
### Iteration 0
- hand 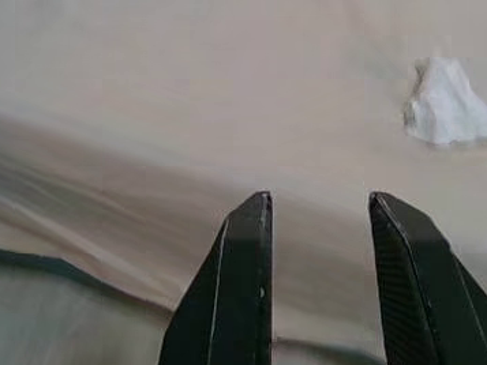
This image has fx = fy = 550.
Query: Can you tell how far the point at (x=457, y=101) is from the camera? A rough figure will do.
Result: ~17 inches
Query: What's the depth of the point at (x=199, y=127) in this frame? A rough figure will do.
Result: ~16 inches

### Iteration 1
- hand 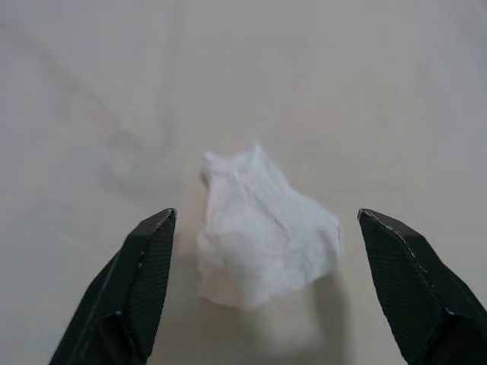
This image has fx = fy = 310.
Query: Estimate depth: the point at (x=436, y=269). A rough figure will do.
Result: ~3 inches

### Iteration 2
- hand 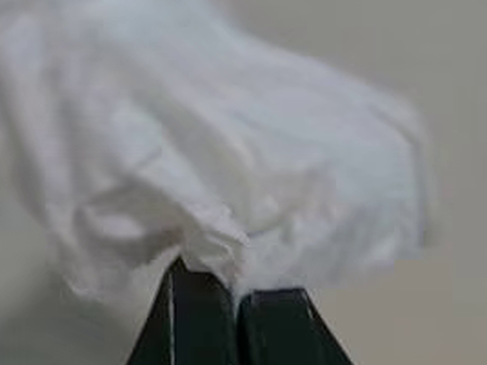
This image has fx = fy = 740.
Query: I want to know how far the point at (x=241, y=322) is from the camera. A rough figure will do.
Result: ~3 inches
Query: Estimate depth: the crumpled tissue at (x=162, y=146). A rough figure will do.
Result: ~4 inches
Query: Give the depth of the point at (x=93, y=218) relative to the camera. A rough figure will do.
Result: ~4 inches
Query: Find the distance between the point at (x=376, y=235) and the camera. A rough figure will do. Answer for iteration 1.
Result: ~4 inches
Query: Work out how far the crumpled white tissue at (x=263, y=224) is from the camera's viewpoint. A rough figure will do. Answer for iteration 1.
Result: ~6 inches

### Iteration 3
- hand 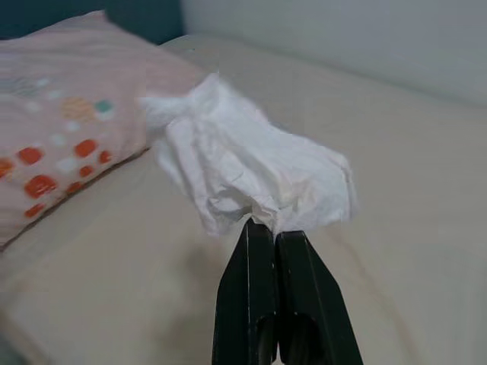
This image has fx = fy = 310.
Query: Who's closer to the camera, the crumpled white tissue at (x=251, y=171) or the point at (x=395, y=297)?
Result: the crumpled white tissue at (x=251, y=171)

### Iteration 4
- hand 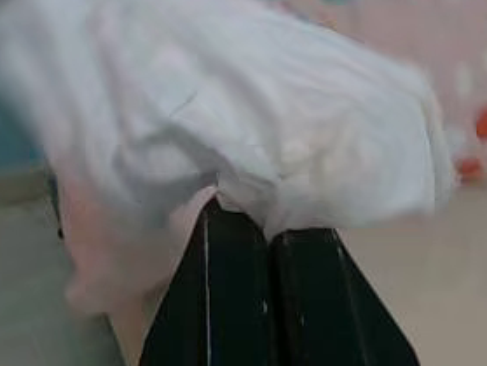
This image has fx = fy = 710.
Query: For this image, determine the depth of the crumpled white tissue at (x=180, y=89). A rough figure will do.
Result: ~4 inches
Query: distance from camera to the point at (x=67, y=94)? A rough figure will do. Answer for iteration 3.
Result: ~21 inches
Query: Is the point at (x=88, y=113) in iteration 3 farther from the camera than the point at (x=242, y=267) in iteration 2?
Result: yes
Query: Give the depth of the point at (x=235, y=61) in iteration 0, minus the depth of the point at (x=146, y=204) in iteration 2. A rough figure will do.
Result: 13 inches
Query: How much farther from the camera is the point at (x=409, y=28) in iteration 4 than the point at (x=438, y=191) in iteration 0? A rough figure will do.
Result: 3 inches
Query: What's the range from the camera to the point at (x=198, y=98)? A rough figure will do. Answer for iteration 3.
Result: ~5 inches
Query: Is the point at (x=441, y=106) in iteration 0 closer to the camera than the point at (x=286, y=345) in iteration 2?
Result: no
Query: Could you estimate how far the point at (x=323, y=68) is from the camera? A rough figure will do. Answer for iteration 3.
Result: ~33 inches
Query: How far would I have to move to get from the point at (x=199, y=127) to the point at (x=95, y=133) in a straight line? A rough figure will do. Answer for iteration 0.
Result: ~3 inches
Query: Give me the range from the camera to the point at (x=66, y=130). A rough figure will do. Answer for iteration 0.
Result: ~16 inches
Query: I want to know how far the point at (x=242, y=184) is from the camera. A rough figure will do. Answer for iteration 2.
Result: ~4 inches
